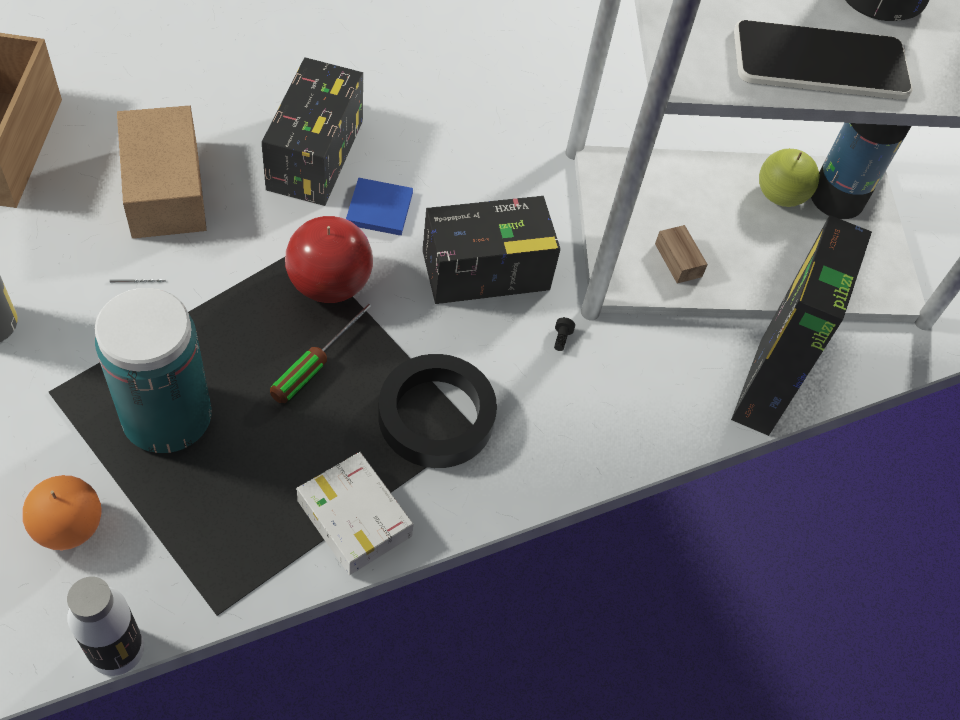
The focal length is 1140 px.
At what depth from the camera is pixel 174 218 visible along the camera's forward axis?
44.16 inches

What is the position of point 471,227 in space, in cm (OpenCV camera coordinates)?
(-0.8, -12.7, 109.5)

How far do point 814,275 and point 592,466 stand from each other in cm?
26.3

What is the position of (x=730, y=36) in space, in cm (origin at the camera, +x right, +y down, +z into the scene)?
(20.8, -26.9, 94.7)

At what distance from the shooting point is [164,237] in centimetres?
113.9

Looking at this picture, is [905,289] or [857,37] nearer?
[857,37]

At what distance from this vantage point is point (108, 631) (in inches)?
32.83

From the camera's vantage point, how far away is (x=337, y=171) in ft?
3.913

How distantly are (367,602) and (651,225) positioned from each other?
84.9cm

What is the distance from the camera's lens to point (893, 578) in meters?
1.875

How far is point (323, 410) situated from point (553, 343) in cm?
23.5

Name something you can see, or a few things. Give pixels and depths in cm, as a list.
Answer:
- screwdriver [305,368]: 104.6 cm
- bolt [563,331]: 110.7 cm

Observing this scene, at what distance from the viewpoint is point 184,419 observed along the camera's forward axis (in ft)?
3.185

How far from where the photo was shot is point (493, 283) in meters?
1.117

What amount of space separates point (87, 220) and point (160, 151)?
10.3 centimetres

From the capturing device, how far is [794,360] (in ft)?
3.221

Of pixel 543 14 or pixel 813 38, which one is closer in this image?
pixel 813 38

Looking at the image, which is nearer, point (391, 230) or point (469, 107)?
point (391, 230)
